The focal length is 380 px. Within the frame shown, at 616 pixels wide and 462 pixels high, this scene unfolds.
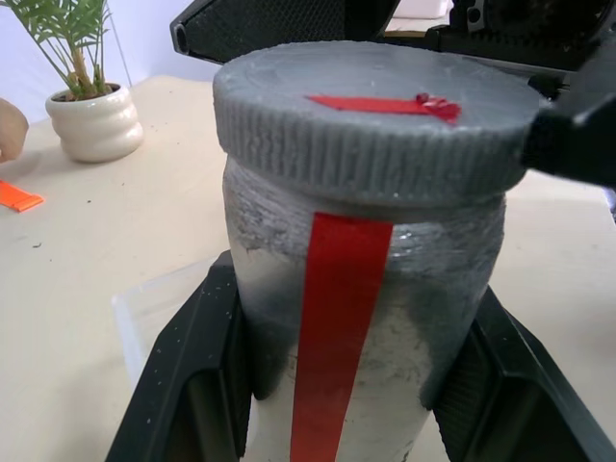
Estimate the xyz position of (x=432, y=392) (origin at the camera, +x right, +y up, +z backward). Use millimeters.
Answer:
(23, -29, -69)

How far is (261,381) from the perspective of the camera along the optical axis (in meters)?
0.071

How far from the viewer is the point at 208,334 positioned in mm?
62

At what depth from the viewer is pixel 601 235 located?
1.029ft

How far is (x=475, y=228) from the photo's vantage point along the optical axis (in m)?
0.055

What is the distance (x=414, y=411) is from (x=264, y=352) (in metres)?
0.030

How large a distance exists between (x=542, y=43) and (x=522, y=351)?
0.082 meters

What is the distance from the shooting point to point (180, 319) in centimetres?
6.5

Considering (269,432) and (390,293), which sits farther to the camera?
(269,432)

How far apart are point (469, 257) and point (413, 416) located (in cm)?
3.5

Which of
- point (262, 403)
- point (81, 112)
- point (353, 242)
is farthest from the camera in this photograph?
point (81, 112)

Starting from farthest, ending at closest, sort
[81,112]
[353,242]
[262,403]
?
1. [81,112]
2. [262,403]
3. [353,242]

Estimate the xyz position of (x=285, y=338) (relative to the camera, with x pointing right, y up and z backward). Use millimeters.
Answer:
(-3, -17, -61)

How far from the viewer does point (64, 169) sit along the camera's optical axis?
47.8cm

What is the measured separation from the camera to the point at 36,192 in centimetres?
43.2

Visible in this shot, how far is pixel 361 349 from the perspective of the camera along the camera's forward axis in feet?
0.190

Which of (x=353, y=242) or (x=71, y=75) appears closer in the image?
(x=353, y=242)

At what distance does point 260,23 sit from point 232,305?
66 mm

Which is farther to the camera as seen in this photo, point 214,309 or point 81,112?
point 81,112

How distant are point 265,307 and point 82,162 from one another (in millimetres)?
528

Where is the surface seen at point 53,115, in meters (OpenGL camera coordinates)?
(-0.298, 0.136, -0.444)

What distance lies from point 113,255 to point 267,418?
0.994 feet

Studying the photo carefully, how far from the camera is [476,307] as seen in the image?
0.205 feet
